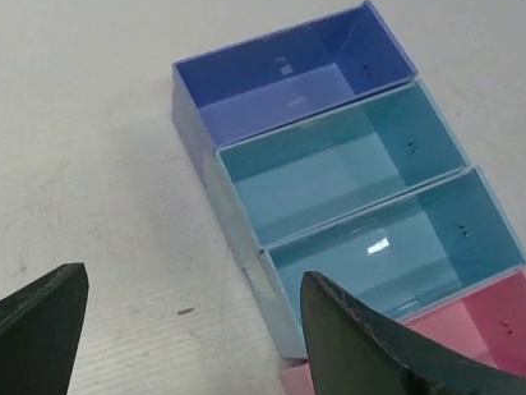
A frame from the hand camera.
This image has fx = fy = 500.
the pink bin at (501,325) side-to-side offset from the fingertips	22 centimeters to the right
forward distance from the jaw tips along the gripper's pointing direction to the pink bin at (501,325)	9 centimeters
